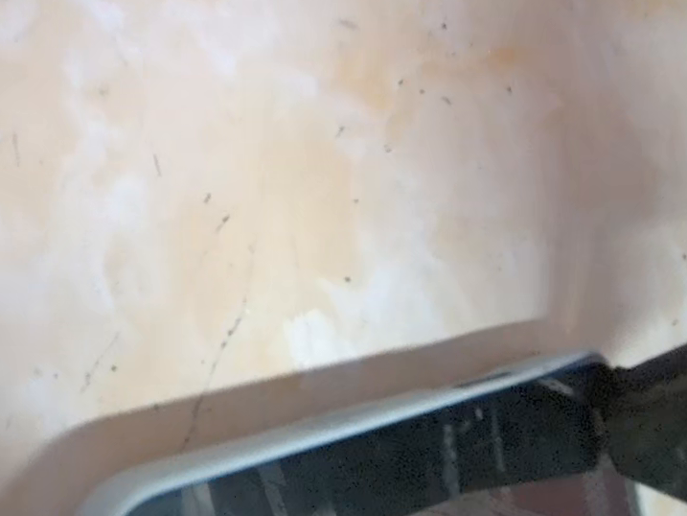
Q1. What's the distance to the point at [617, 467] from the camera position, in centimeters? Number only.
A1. 17.8

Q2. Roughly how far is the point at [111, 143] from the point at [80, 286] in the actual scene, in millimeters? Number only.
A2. 25

